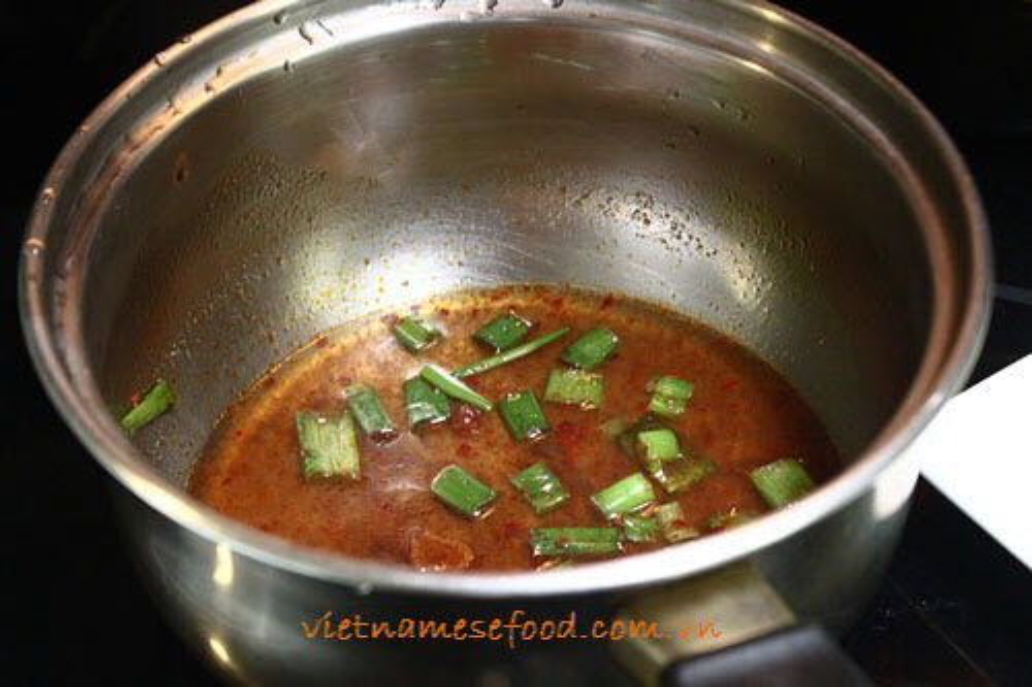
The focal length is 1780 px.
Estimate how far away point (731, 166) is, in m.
0.369
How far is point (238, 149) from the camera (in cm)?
35.2
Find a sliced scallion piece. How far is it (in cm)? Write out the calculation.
Pixel: (510, 353)
Edge pixels: (457, 376), (568, 331)
Apparent span = √((568 - 457)² + (376 - 331)²) = 120 px
Actual span ≈ 2.5 cm
Distance from the camera = focal length · actual span / apparent span = 1780 · 2.5 / 120 = 37.1 cm
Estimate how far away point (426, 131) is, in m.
0.375
